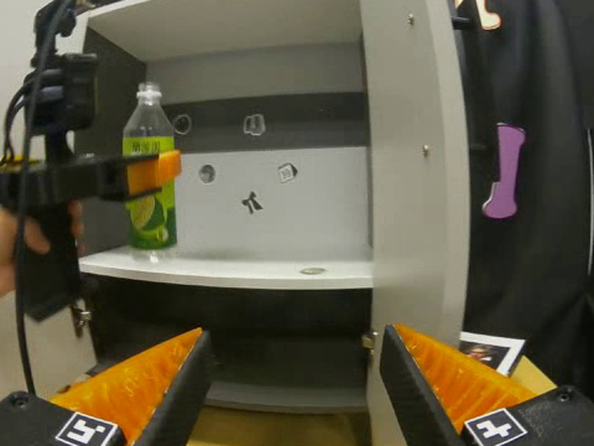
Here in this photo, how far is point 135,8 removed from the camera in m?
0.475

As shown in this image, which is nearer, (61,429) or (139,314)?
(61,429)

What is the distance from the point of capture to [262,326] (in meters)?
0.753

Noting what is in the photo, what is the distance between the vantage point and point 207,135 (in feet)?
2.600

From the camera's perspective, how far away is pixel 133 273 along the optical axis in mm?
528

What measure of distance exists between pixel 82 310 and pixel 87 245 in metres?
0.141

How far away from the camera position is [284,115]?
76.0cm

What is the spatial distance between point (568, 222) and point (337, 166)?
69.1 centimetres

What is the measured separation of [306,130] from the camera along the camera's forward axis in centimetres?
75.8

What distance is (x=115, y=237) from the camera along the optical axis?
729mm

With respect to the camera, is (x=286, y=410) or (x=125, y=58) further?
(x=125, y=58)

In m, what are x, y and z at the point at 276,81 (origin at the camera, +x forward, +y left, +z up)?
(0.751, 0.042, 0.343)

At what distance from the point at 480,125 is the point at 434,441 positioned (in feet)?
3.017

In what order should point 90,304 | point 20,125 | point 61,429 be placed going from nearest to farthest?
point 61,429 < point 20,125 < point 90,304

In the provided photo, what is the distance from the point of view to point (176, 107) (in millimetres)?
793

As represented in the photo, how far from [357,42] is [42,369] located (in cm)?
93.5

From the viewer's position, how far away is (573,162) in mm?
797

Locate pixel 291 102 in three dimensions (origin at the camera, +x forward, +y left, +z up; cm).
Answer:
(75.4, 1.1, 28.7)

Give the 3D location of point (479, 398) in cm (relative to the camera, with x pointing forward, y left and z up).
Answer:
(9.1, -5.6, -6.1)

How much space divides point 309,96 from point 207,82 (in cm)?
23.8

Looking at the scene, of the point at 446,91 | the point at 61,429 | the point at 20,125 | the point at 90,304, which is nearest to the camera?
the point at 61,429

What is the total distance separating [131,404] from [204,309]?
0.707m

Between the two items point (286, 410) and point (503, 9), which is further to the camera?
point (503, 9)
